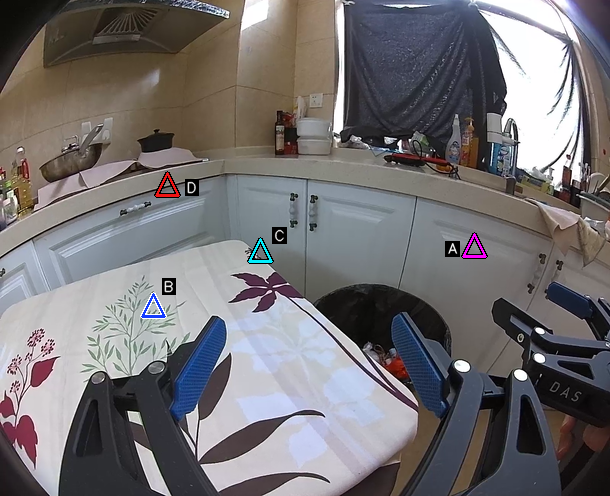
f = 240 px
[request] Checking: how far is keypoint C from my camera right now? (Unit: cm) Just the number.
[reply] 95.1
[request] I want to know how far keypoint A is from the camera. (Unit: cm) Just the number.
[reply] 50.5
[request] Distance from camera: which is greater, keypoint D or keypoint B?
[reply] keypoint D
